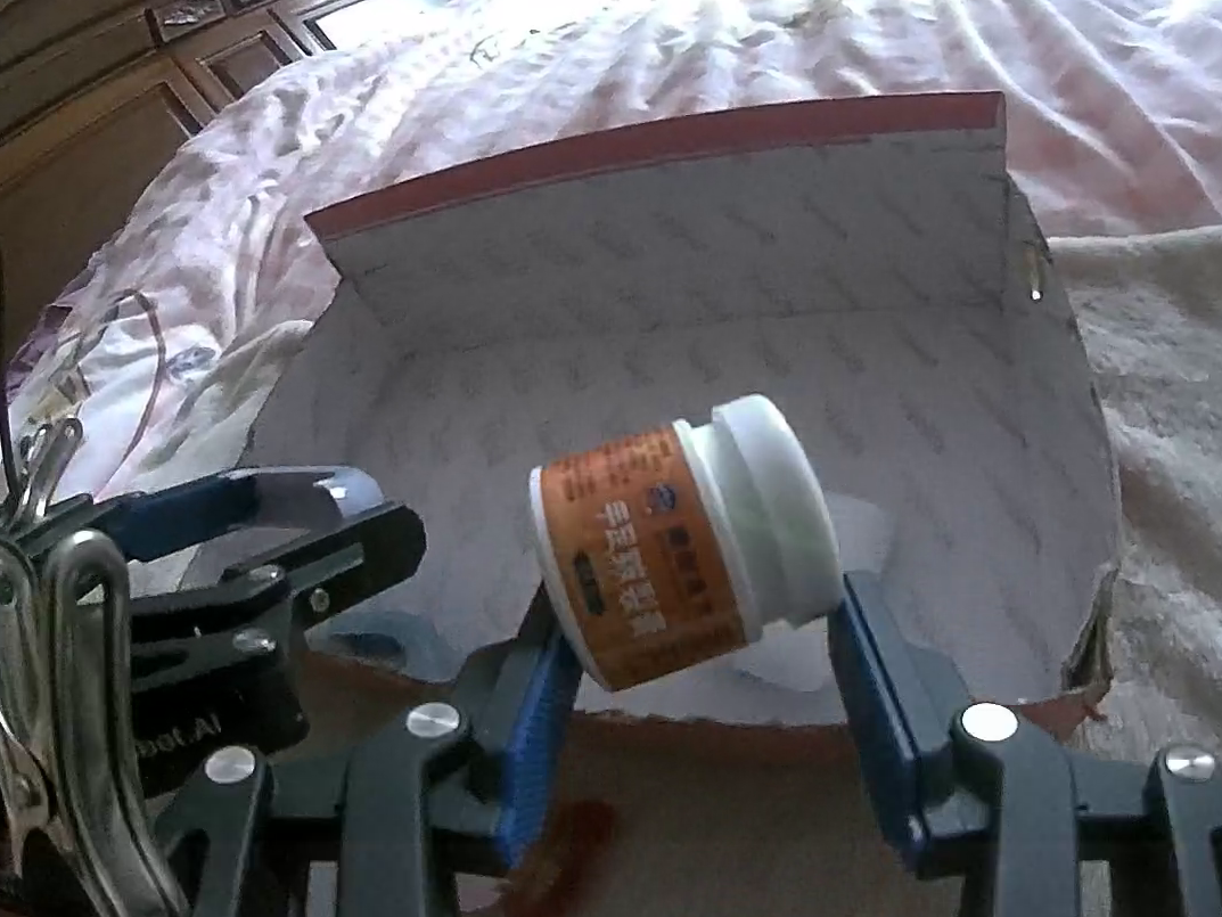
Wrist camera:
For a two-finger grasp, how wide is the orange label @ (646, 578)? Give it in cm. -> 2.2
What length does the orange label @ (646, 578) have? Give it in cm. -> 3.5
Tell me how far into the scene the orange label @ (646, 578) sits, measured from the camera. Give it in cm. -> 9.4
